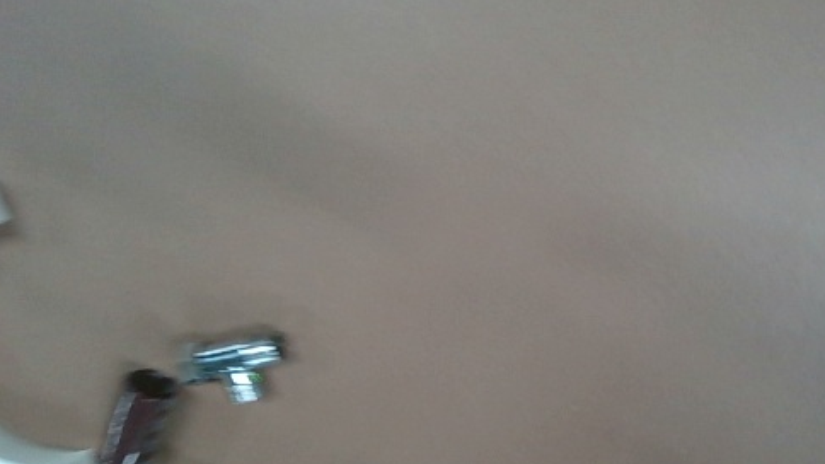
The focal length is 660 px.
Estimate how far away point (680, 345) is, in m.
0.381
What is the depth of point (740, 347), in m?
0.379
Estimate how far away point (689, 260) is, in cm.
36.3
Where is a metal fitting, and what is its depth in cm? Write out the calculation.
Position in the image: (234, 362)
Edges: (183, 377), (271, 366)
Span in the image = √((271 − 183)² + (377 − 366)²) = 89 px
True span ≈ 5.1 cm
Distance = focal length × true span / span in the image = 660 × 5.1 / 89 = 37.8 cm
